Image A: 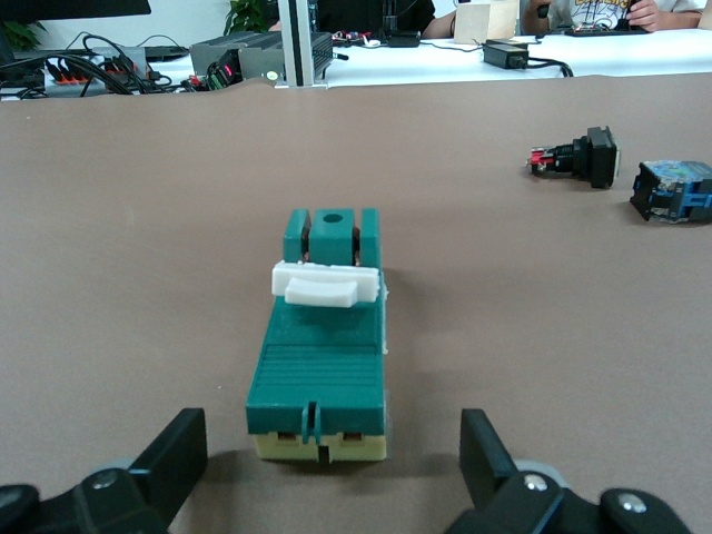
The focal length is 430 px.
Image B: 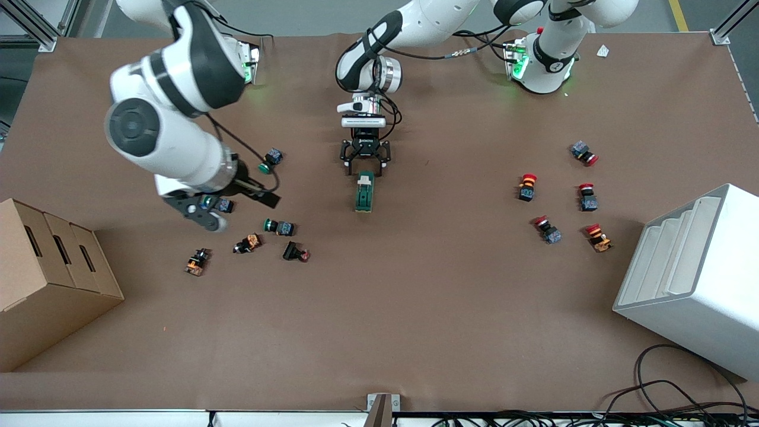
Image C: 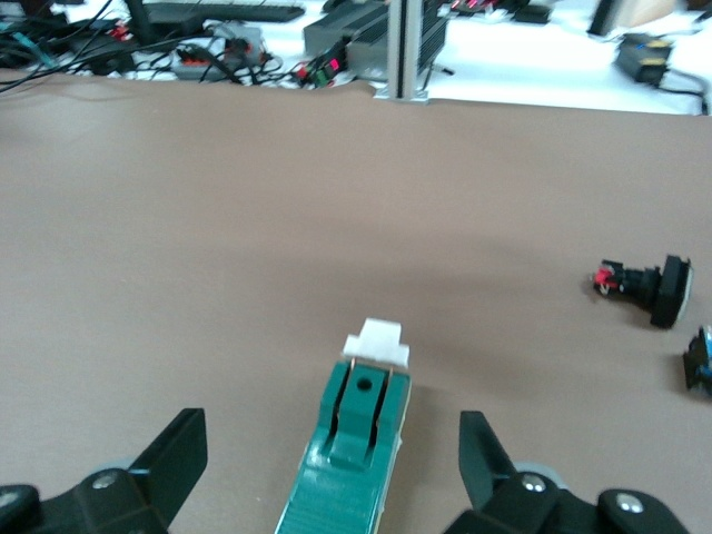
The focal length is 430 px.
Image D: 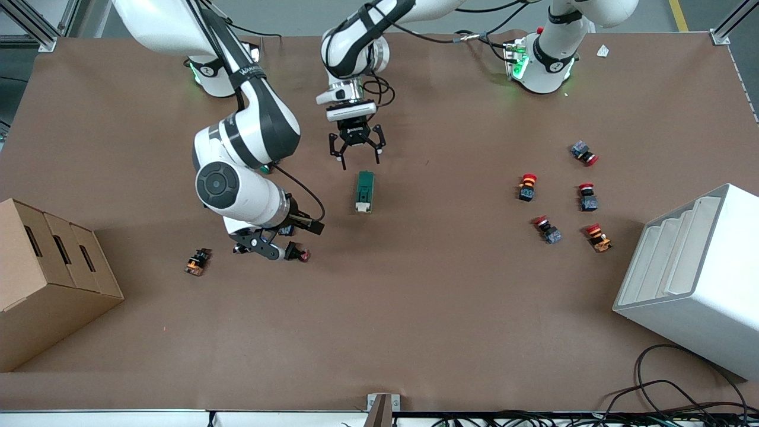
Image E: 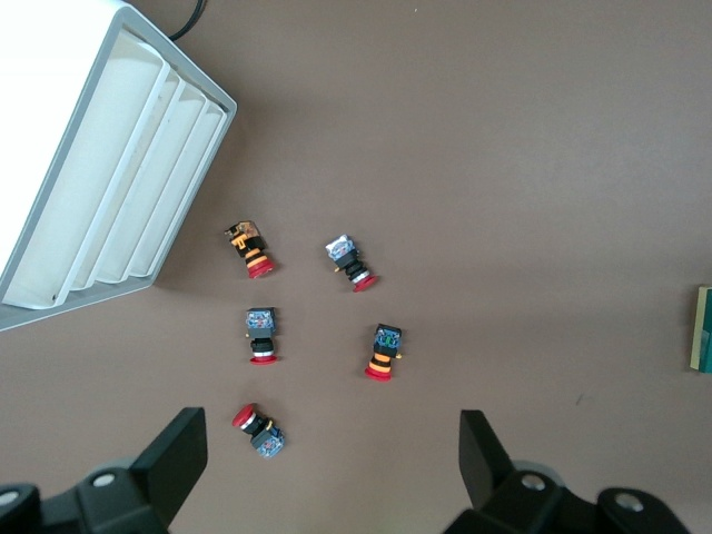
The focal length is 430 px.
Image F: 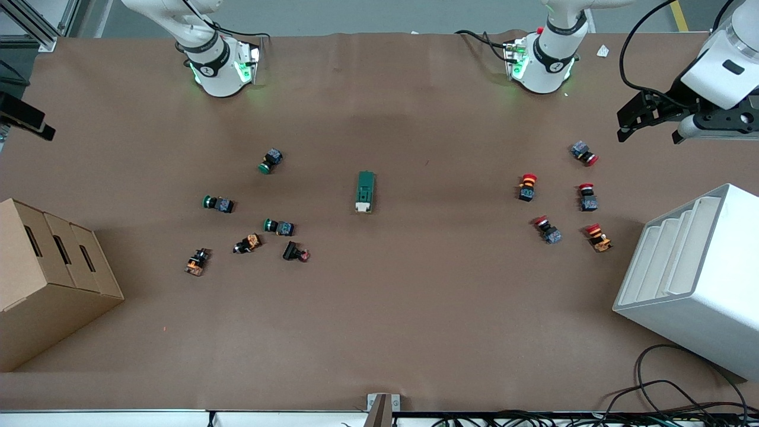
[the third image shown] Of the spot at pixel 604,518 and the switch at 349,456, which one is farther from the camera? The switch at 349,456
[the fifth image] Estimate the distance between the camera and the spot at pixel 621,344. About 63 centimeters
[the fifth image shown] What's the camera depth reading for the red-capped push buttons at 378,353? About 60 centimeters
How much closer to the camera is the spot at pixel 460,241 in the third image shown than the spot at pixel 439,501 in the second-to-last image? 26 centimeters
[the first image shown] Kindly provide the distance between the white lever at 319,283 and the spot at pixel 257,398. About 4 centimeters
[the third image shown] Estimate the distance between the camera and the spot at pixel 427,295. About 35 centimeters
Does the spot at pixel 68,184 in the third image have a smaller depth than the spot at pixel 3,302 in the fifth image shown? No
